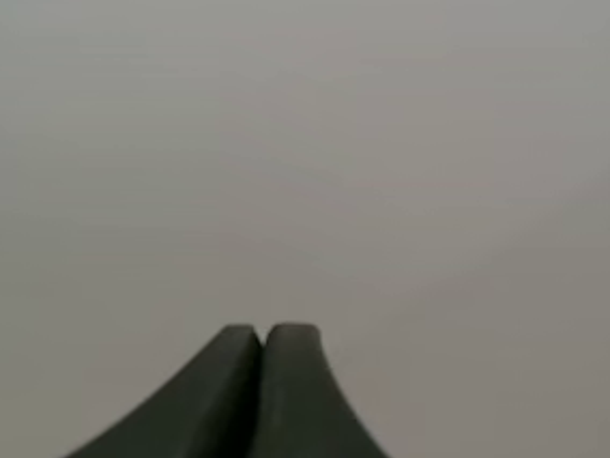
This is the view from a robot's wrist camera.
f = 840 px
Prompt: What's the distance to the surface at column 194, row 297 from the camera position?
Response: Around 41.7 cm

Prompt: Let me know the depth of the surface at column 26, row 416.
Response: Around 44.6 cm

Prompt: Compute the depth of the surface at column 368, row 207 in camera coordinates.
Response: Around 39.5 cm

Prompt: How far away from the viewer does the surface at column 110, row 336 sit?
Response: Around 42.8 cm

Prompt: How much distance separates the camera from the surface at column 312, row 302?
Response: Around 41.2 cm

